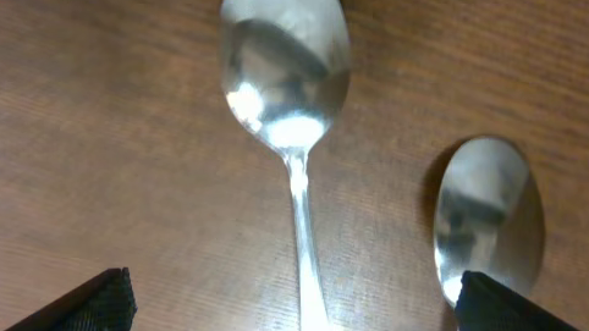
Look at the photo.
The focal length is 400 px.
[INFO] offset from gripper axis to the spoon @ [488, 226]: 0.076 meters to the right, 0.021 meters down
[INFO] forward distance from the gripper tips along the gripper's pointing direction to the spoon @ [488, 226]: 0.054 meters
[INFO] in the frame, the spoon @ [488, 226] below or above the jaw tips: above
